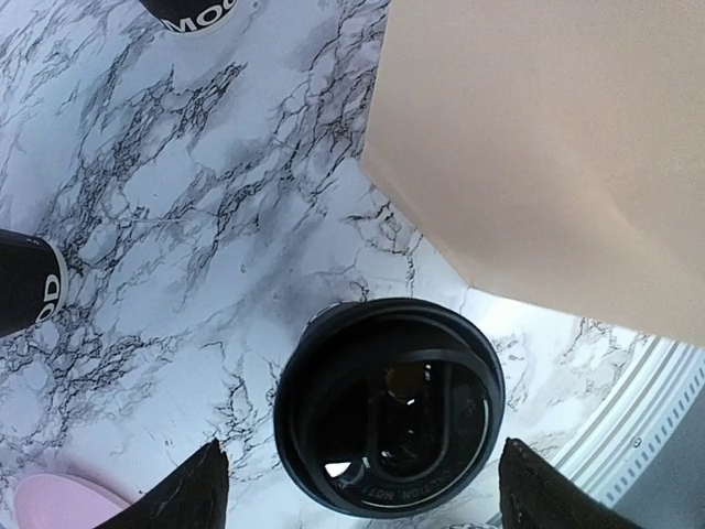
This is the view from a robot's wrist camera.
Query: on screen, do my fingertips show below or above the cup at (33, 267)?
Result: below
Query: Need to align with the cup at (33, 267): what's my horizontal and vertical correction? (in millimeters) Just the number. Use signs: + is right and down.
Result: -215, -15
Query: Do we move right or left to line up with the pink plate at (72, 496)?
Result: left
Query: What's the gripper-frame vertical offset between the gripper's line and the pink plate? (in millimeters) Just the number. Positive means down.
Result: +180
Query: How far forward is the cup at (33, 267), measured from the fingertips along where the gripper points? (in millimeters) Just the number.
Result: 101
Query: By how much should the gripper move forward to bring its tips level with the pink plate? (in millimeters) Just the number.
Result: 52
